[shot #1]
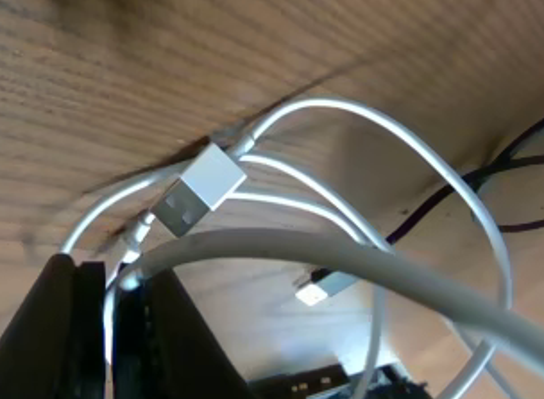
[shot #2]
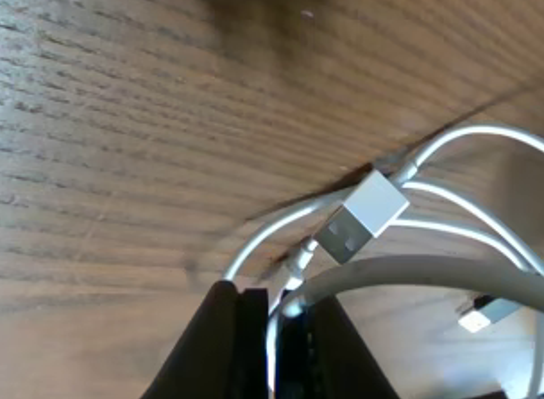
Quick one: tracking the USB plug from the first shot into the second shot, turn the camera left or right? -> right
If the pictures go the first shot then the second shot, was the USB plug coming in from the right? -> no
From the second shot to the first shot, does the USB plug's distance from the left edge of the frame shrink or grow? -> shrink
